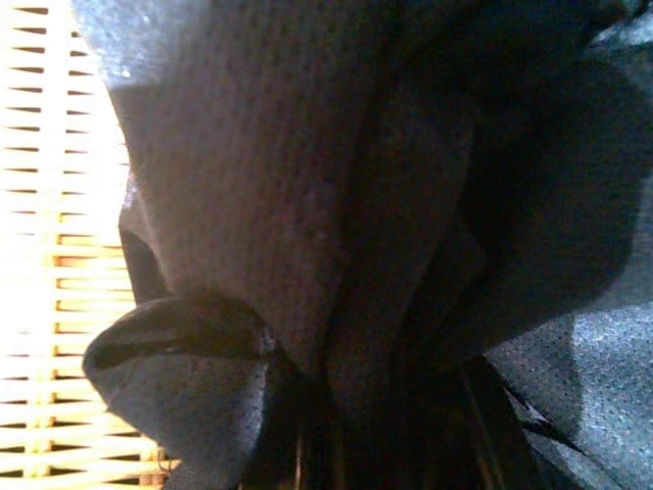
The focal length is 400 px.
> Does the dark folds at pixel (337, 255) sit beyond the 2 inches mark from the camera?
yes
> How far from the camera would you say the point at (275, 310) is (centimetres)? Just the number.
7.2
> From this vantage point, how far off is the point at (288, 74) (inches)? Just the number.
2.4
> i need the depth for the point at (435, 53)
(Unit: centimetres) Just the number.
6.9
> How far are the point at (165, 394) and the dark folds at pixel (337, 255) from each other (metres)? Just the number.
0.040
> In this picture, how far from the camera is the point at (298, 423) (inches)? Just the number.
2.9
